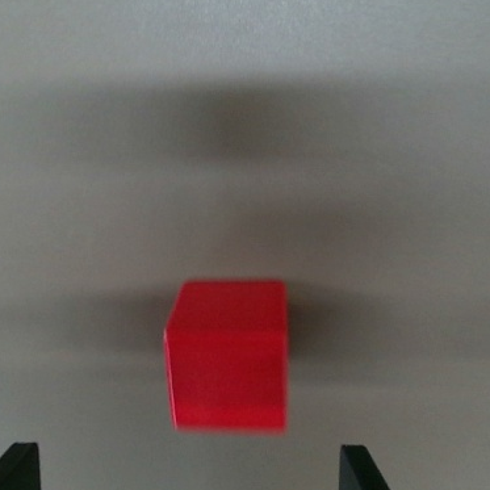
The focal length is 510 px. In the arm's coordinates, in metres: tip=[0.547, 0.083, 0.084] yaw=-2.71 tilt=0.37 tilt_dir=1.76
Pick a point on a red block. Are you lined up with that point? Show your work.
Red block: pixel (226, 339)
Where the gripper would land: (205, 384)
Error right in the picture ≈ 0.008 m
Error up in the picture ≈ 0.020 m
Picture right, in the arm's axes = (cos(yaw), sin(yaw)) = (cos(-2.71), sin(-2.71)) = (-0.908, -0.418)
Picture up, in the arm's axes = (-sin(yaw), cos(yaw)) = (0.418, -0.908)
Move = error right × picture right + error up × picture up = 0.008 × (-0.908, -0.418) + 0.020 × (0.418, -0.908) = (0.001, -0.022) m
Target = tip + move = (0.547, 0.083) + (0.001, -0.022) = (0.548, 0.061) m
Length of the move = √(0.001² + (-0.022)²) = 0.022 m
Lined up (within 0.02 m)? 0.022 ≥ 0.02, so no
